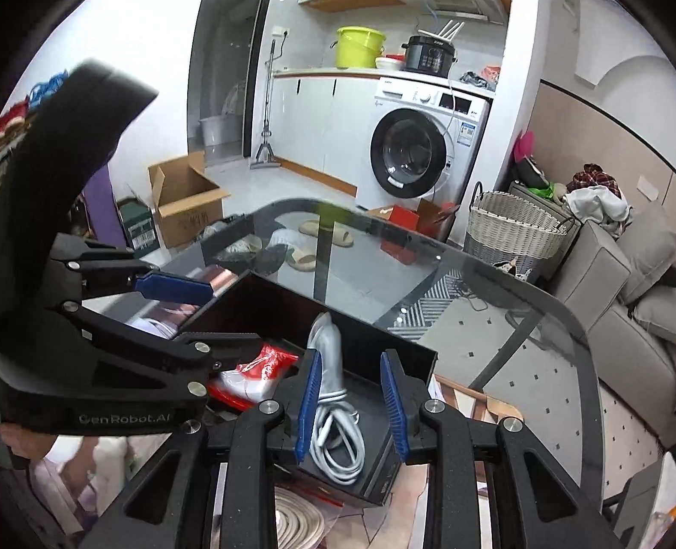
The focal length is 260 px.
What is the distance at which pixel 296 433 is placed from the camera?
6.4 centimetres

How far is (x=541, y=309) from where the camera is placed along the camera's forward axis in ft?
1.27

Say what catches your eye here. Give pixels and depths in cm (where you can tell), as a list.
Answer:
- packet (270,360): 20.8 cm
- cable (338,442)
- coiled flat strap (295,527)

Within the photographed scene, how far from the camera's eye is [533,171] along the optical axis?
986 mm

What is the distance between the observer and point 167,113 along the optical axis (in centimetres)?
95.3

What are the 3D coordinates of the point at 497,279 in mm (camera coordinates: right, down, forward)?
(296, 6, 426)

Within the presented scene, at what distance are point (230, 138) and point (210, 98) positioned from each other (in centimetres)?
50.9

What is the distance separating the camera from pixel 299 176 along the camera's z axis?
198.2 cm

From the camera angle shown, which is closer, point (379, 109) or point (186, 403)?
point (186, 403)

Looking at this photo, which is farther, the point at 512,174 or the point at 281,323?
the point at 512,174

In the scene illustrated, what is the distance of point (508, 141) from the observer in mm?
876

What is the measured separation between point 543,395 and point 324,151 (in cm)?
185.9

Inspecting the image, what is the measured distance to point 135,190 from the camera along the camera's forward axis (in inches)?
40.52

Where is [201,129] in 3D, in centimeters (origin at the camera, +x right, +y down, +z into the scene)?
(-137.3, -147.0, 207.5)

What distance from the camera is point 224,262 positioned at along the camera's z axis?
1.276 feet

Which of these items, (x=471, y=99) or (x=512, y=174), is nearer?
(x=471, y=99)

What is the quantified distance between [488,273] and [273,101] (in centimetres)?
222.9

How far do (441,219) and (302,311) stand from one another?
3.680ft
